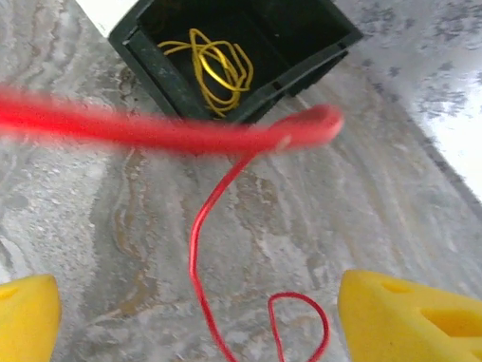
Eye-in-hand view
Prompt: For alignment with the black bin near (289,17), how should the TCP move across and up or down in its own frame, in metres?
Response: Right: 0.092 metres, up: 0.036 metres

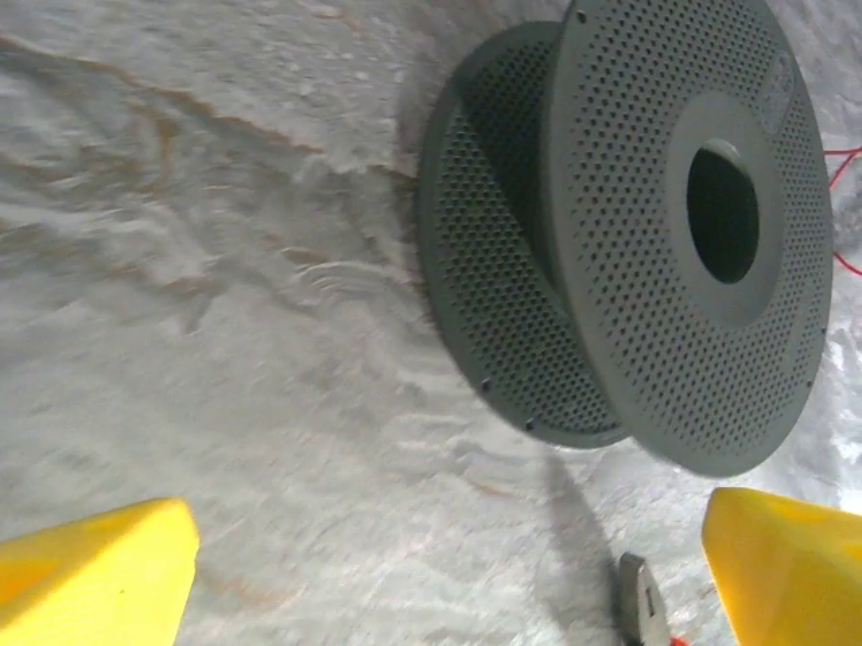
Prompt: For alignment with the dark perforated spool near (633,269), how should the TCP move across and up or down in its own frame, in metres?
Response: Right: 0.058 metres, up: 0.017 metres

